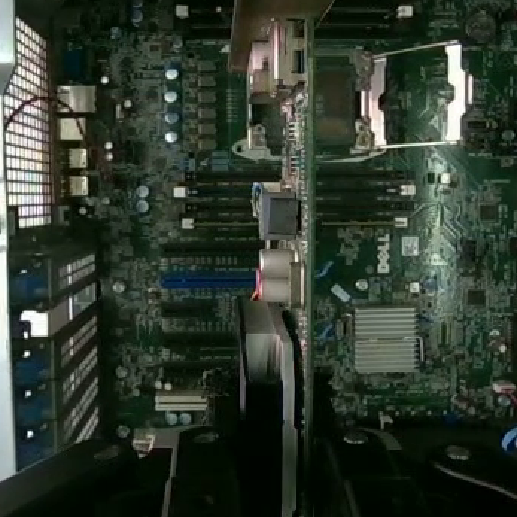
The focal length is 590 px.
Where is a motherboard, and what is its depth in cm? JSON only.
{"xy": [397, 143], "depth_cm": 39.3}
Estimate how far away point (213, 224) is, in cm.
38.9
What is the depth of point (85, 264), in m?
0.36
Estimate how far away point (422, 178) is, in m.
0.40
